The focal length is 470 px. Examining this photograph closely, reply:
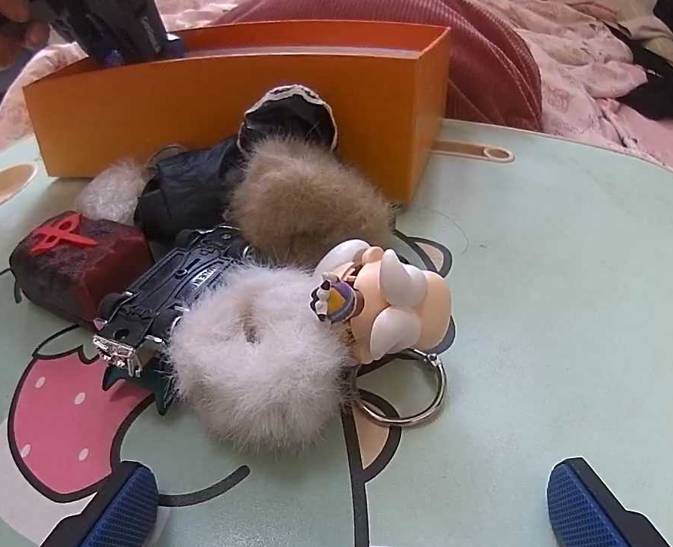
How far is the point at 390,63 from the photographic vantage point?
0.173 meters

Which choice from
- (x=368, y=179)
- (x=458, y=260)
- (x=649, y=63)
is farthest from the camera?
(x=649, y=63)

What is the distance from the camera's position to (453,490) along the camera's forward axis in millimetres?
107

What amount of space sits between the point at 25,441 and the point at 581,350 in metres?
0.189

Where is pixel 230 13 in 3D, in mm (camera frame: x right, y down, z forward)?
(-92, -229, 352)

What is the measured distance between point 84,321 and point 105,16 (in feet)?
0.493

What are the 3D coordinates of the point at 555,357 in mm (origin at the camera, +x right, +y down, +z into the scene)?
(72, 26, 140)

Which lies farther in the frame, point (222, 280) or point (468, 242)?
point (468, 242)

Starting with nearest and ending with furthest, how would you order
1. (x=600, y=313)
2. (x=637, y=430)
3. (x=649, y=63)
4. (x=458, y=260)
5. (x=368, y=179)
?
(x=637, y=430), (x=600, y=313), (x=458, y=260), (x=368, y=179), (x=649, y=63)

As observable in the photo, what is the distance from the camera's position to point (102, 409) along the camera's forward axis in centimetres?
13.1

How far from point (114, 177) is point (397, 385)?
0.151 m

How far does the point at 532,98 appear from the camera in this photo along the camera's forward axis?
0.319m

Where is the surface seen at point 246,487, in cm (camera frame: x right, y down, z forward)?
(-2.4, 5.5, 11.1)

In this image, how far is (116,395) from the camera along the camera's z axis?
0.135 metres

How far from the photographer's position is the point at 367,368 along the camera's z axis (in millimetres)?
140

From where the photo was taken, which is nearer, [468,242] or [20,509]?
[20,509]

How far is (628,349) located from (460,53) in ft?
0.773

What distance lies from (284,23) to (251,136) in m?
0.168

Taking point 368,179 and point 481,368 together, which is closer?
point 481,368

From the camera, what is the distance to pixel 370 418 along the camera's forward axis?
0.126 meters

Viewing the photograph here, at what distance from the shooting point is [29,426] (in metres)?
0.125

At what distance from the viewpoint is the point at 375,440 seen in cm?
12.0

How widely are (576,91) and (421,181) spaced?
52.8 centimetres
